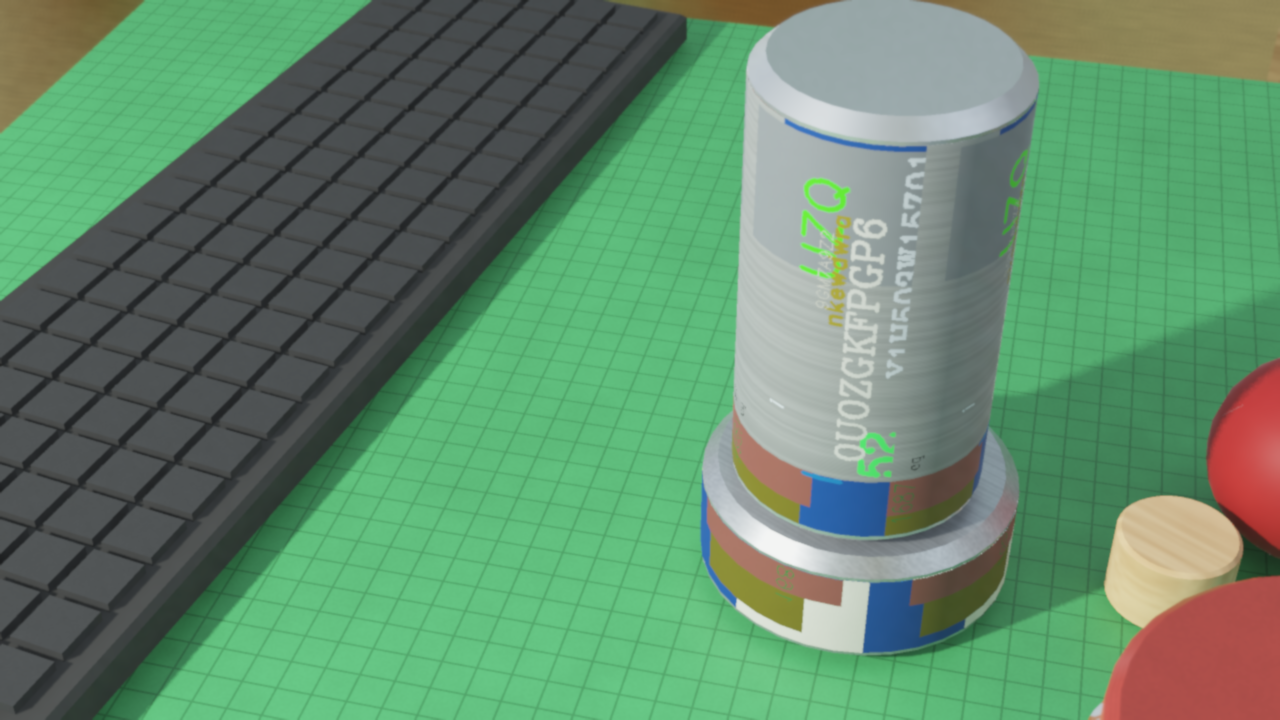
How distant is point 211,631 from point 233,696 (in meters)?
0.025

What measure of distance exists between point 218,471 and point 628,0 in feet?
7.547

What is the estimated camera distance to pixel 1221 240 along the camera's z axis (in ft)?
2.071

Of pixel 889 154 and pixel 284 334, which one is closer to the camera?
pixel 889 154

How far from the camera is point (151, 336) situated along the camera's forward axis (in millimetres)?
555

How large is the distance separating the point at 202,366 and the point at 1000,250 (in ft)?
0.848

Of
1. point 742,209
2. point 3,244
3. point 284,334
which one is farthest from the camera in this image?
point 3,244

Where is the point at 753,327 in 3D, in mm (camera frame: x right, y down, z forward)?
(27, -8, 432)

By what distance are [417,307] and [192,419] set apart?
0.084 m

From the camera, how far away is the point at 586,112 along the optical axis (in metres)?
0.677

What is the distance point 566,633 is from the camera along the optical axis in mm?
476

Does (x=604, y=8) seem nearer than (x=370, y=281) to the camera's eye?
No

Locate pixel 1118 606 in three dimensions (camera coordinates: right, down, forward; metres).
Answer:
(0.129, 0.066, 0.480)

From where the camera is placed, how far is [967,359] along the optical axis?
42.3 centimetres

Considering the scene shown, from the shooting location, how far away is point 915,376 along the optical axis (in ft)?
1.372

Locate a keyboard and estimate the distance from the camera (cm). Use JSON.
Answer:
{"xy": [269, 308], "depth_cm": 57.1}

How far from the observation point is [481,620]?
480 mm

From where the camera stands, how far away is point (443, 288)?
0.585 metres
